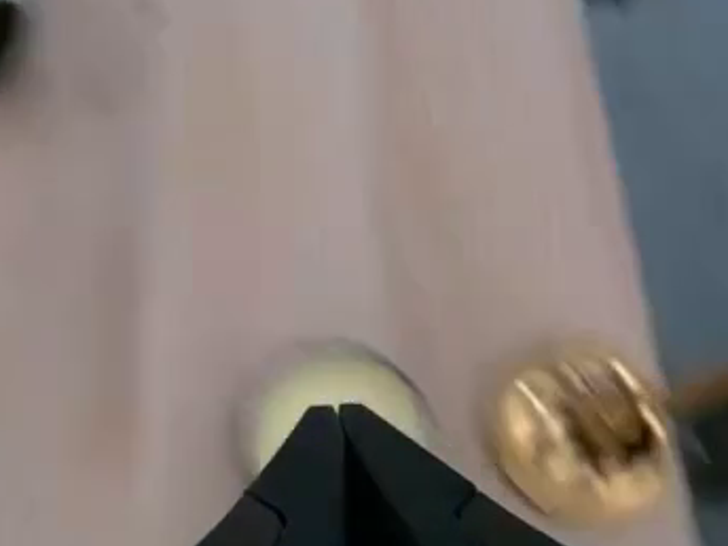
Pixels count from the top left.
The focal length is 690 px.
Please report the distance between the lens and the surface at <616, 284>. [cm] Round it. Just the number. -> 29
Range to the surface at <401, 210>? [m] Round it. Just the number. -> 0.29
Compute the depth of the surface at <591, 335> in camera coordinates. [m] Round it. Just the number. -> 0.28
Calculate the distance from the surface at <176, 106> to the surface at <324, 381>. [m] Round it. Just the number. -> 0.14
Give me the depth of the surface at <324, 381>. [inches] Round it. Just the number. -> 9
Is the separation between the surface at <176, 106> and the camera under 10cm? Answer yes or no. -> no
